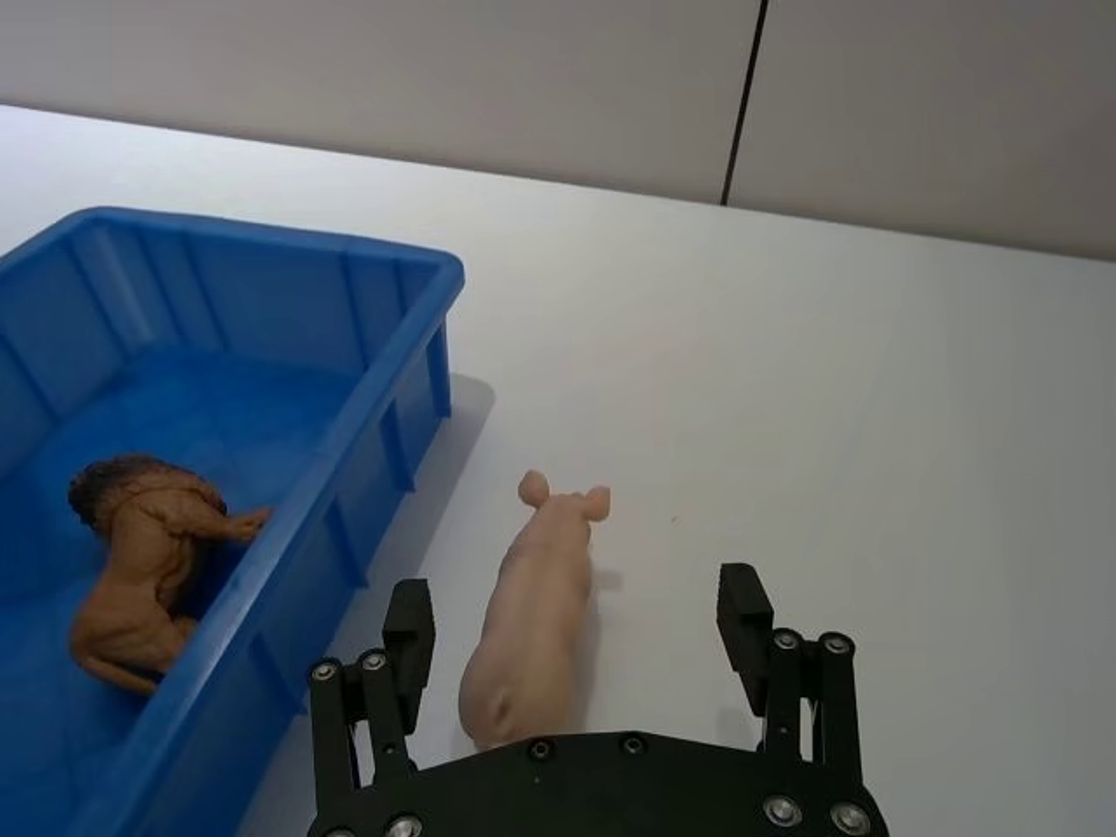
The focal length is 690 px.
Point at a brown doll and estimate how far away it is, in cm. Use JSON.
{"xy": [517, 684], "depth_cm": 17.1}
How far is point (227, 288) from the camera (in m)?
0.308
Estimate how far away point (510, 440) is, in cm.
30.4
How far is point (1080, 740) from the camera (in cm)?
21.1
